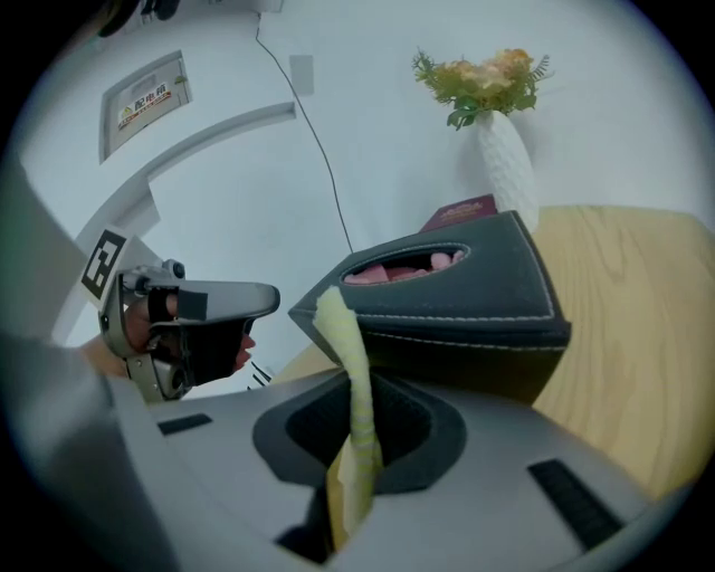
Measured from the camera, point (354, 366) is 94 mm away.
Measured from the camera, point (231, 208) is 496 mm away.
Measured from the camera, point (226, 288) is 103 mm away.
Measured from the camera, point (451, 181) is 391 mm away.
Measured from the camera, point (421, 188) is 475 mm away.
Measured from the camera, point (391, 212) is 637 mm away.
